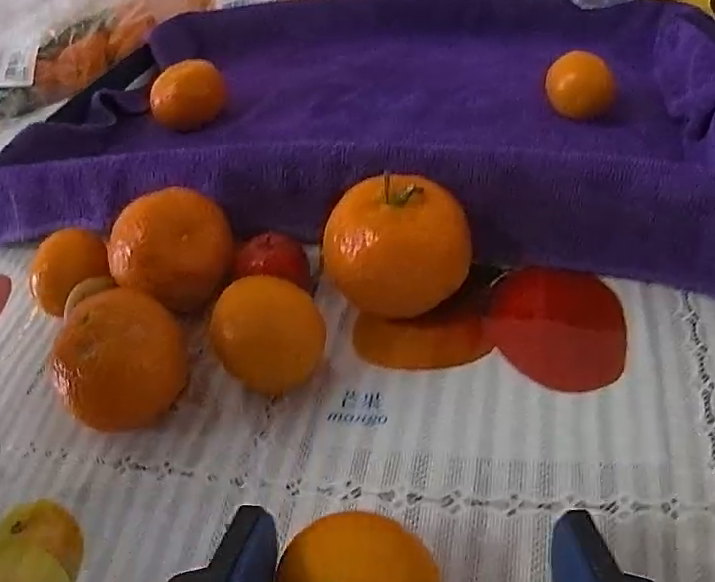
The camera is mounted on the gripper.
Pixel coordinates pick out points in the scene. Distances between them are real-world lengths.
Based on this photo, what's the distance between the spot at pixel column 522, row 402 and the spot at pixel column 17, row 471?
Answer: 0.157 m
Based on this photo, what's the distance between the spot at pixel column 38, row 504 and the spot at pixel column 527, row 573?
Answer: 0.139 m
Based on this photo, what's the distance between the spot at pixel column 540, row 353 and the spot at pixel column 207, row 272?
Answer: 0.106 m
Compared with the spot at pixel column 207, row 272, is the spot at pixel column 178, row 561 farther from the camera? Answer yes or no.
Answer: no
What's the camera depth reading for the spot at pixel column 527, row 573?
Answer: 0.122 m
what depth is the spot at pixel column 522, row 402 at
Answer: 0.158 m
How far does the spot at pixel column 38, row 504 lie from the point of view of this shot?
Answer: 0.157 m
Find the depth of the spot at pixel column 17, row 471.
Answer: 0.167 m
